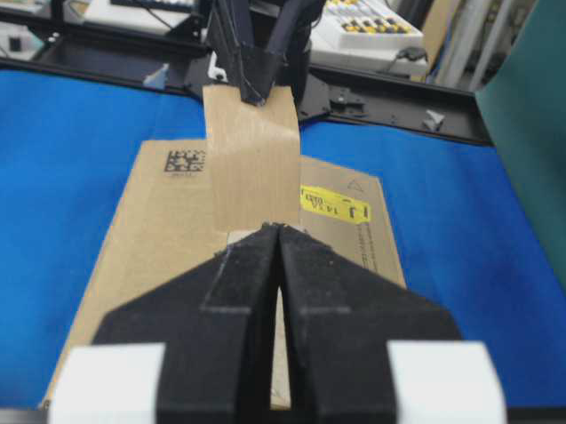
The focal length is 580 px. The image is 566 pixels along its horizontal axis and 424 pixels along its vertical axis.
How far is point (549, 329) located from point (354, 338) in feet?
1.784

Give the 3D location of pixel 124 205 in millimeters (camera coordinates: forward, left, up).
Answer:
(405, 111, 4)

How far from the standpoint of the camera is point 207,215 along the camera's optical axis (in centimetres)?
41.3

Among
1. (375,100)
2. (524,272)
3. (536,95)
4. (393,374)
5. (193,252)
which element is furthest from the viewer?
(375,100)

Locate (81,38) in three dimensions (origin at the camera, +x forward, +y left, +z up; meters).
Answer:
(0.879, 0.307, 0.264)

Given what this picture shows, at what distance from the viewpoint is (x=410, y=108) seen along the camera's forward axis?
0.935 metres

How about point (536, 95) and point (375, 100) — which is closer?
point (536, 95)

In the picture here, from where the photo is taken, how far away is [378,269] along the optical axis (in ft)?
1.345

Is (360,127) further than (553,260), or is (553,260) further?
(360,127)

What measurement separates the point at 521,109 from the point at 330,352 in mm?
788

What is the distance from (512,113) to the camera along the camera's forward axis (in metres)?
0.811

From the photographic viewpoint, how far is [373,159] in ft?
2.476

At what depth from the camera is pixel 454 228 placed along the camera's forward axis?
2.189 ft

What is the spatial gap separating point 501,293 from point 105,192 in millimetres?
417

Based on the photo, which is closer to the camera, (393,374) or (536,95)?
(393,374)

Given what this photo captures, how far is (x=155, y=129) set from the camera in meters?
0.705

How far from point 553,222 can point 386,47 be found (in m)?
0.694

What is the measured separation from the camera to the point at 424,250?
622 millimetres

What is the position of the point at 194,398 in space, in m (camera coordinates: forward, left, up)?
(0.078, 0.012, -0.025)

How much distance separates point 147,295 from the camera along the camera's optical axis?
0.351 feet

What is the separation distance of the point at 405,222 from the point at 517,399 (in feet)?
0.763

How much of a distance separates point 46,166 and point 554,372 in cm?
53.1

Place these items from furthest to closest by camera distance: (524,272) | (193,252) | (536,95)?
(536,95)
(524,272)
(193,252)
